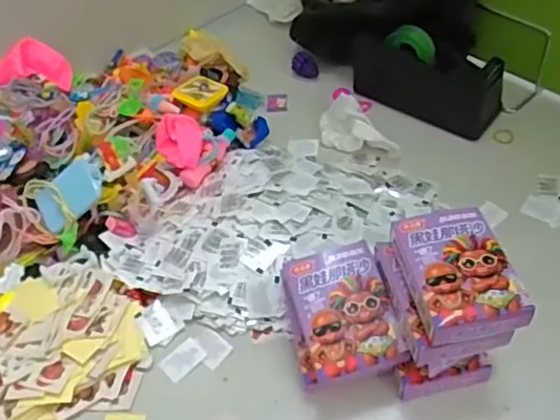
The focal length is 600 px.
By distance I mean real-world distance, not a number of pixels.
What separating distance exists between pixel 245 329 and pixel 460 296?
0.181m

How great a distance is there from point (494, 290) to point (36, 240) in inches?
15.55

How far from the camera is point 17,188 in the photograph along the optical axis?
1.848 ft

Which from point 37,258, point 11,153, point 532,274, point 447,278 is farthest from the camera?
point 11,153

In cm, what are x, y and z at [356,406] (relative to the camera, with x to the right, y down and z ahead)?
(5.6, 14.3, 43.4)

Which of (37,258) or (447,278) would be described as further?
(37,258)

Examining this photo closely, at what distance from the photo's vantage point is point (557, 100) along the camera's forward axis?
618mm

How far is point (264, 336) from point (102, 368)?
124mm

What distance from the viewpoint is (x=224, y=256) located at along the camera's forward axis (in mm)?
501

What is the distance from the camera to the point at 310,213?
515 millimetres

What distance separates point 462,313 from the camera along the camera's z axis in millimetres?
367

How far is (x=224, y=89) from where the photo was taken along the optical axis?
635mm

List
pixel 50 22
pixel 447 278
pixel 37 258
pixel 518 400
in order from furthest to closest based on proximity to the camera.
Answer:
pixel 50 22, pixel 37 258, pixel 518 400, pixel 447 278

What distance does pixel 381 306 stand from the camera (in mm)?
424

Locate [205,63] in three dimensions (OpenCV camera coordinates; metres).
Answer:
(-0.085, -0.167, 0.690)

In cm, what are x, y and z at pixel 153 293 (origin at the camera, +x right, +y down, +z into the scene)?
(-10.4, 6.9, 50.4)

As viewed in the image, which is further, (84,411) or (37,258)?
(37,258)

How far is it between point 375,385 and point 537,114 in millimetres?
345

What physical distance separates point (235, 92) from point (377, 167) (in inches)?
7.32

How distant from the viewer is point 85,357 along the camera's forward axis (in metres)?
0.463

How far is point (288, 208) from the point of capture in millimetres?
516

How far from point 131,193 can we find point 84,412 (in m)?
0.194
